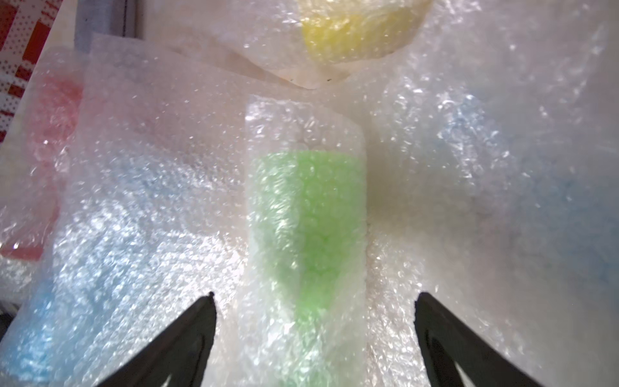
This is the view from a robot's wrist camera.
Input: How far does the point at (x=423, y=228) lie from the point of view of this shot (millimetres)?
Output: 182 millimetres
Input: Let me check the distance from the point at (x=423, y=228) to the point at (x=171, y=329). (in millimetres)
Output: 179 millimetres
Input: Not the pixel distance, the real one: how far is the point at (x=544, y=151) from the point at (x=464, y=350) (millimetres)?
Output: 185 millimetres
